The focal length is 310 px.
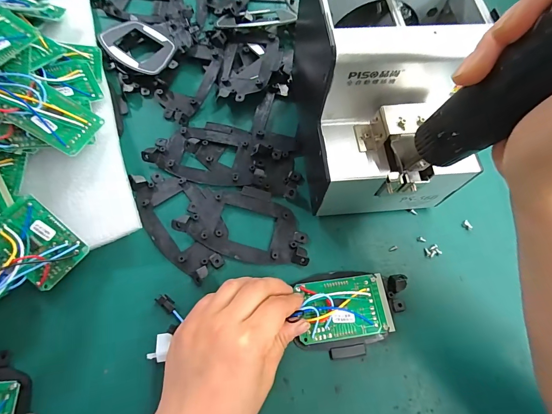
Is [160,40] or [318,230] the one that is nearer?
[318,230]

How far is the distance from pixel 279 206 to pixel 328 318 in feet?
0.372

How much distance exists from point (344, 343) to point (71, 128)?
313 mm

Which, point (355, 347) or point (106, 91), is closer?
point (355, 347)

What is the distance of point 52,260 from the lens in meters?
0.261

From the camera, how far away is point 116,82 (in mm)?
366

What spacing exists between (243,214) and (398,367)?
0.191 metres

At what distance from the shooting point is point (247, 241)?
0.975 feet

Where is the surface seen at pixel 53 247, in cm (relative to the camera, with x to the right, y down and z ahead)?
(-18.9, 3.5, 26.7)

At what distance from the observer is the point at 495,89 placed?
142 millimetres

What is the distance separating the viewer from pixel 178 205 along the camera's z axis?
1.023 feet

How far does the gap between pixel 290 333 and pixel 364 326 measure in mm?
67

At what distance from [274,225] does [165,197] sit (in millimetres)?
113

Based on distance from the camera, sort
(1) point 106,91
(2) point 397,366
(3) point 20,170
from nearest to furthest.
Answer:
(2) point 397,366 → (3) point 20,170 → (1) point 106,91

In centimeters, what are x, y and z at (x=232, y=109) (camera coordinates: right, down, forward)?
(-5.0, -11.2, 36.0)

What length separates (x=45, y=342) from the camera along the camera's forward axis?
260mm

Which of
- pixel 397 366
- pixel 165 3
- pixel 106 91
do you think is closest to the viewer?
pixel 397 366

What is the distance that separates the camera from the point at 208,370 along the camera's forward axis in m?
0.198

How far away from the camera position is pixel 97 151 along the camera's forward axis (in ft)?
1.002

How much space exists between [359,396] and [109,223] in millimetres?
259

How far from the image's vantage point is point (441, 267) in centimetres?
30.0

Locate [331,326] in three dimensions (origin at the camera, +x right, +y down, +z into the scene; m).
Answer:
(0.047, 0.101, 0.265)
